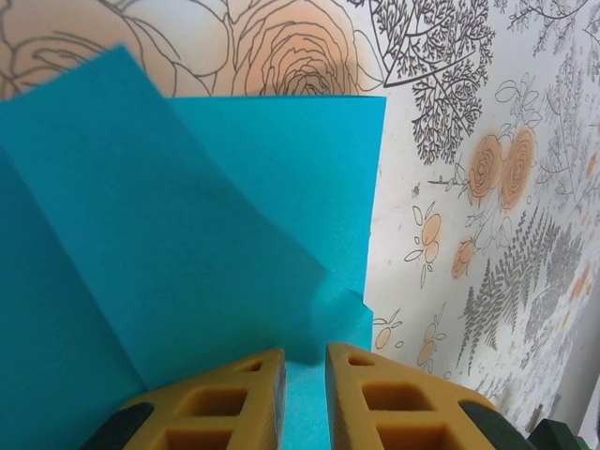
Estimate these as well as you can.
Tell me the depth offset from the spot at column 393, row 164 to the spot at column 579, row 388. 502 mm
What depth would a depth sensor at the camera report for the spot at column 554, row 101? 191 mm
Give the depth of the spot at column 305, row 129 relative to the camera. 75 mm
